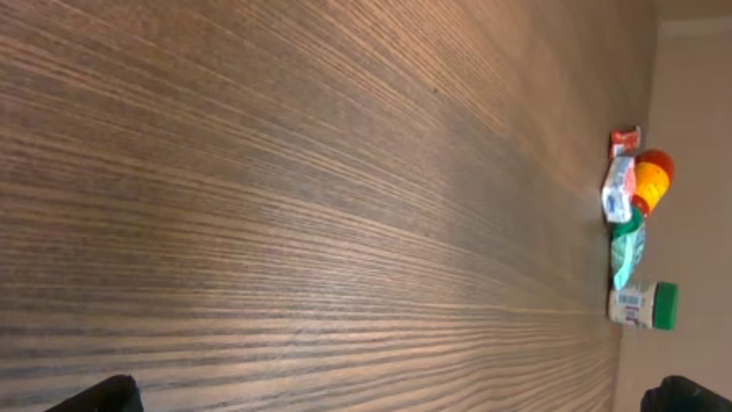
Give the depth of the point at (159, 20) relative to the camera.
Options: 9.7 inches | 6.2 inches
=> 6.2 inches
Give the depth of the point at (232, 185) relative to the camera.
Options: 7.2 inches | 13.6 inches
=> 7.2 inches
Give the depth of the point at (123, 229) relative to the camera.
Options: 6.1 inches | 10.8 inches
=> 6.1 inches
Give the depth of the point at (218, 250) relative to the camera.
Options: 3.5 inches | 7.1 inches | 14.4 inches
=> 7.1 inches
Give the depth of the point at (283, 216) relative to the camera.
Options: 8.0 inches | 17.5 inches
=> 8.0 inches
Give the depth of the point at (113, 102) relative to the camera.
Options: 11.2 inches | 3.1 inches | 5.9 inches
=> 5.9 inches
